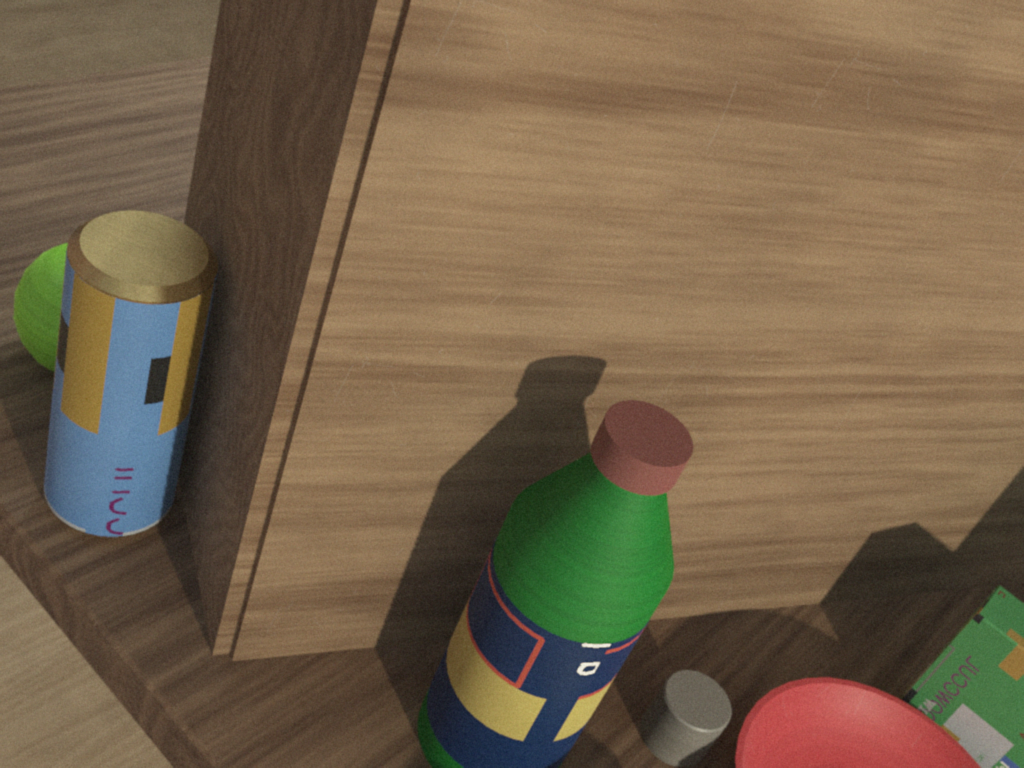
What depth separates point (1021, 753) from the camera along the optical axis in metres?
0.516

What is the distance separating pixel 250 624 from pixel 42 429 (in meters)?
0.148

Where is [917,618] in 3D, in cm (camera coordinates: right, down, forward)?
(20.9, 12.1, 61.8)

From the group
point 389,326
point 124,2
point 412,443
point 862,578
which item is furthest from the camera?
point 124,2

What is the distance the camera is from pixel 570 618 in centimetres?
39.2

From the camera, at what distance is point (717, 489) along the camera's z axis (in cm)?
50.1

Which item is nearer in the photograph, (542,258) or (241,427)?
(542,258)

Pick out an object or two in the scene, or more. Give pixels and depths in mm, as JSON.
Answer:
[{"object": "can", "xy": [126, 370], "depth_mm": 437}, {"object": "cylinder", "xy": [685, 718], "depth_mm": 486}]

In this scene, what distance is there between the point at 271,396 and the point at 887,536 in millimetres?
327

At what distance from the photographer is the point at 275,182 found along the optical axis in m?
0.390

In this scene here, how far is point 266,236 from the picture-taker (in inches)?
15.74

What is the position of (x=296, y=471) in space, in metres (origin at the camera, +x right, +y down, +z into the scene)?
(-0.074, 0.030, 0.409)

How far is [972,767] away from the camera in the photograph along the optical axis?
1.701ft

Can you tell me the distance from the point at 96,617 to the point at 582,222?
25.2 centimetres

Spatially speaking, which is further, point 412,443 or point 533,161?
point 412,443

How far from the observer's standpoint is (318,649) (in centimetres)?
48.7

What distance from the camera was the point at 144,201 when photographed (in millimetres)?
680

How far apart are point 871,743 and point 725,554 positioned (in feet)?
0.342
